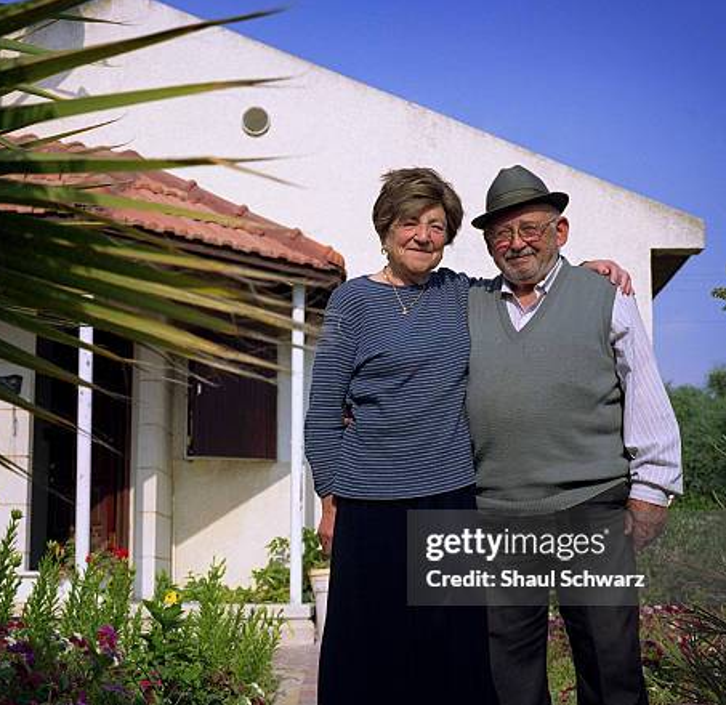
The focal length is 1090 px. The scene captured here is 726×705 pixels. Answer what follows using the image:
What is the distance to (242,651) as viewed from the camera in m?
5.60

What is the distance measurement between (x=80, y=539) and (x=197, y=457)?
1.66 m

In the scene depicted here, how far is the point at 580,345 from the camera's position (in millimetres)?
3322

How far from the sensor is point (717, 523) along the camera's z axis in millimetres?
3037

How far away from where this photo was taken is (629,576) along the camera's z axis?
3256 mm

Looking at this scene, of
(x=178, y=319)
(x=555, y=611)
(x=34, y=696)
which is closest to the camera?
(x=178, y=319)

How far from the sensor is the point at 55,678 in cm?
398

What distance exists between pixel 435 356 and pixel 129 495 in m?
7.39

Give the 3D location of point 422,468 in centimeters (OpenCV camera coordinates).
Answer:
(18, 36, 333)

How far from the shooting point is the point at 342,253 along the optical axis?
429 inches

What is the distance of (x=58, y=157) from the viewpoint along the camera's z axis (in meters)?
1.62

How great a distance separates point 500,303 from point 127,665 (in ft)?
6.56

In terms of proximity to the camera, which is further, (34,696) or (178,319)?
(34,696)

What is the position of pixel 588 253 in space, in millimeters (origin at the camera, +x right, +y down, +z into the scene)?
(2267, -986, 11120)

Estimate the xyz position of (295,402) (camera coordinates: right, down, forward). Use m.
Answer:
(-0.56, 0.42, 9.11)

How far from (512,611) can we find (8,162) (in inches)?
89.5

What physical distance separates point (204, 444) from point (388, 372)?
6.67m

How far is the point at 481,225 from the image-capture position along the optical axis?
359 cm

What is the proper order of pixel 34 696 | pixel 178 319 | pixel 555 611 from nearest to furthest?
pixel 178 319 → pixel 34 696 → pixel 555 611

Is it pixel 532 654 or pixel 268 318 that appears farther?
pixel 532 654

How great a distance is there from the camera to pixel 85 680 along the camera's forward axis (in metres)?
4.02

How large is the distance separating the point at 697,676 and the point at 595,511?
1.95 feet

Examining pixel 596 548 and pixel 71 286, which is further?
pixel 596 548
